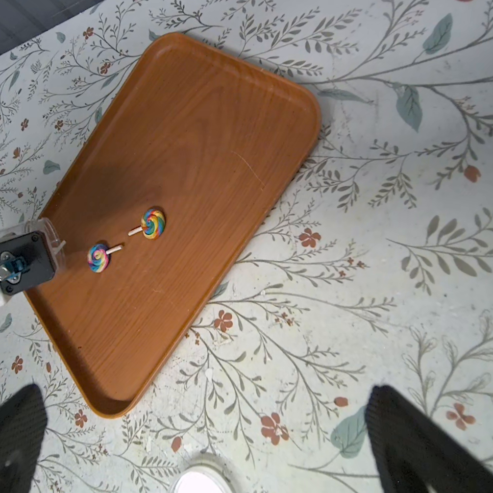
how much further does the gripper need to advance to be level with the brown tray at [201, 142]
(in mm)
242 mm
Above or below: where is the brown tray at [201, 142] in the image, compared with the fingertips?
Above
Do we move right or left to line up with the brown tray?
Left
